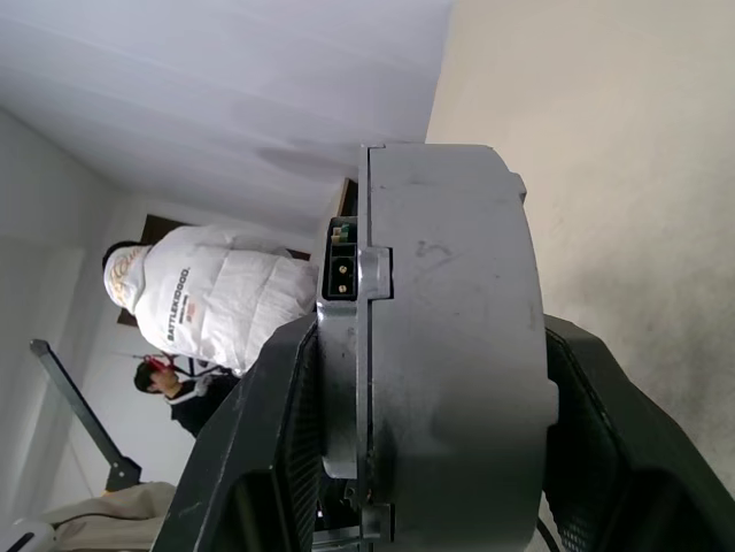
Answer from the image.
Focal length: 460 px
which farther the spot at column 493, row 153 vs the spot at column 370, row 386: spot at column 493, row 153
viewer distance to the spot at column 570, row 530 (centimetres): 6.4
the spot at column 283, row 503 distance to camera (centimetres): 5.8
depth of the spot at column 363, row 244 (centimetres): 7.4
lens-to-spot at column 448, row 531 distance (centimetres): 7.0
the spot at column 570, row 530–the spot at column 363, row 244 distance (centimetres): 5.2
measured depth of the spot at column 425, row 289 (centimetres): 7.0
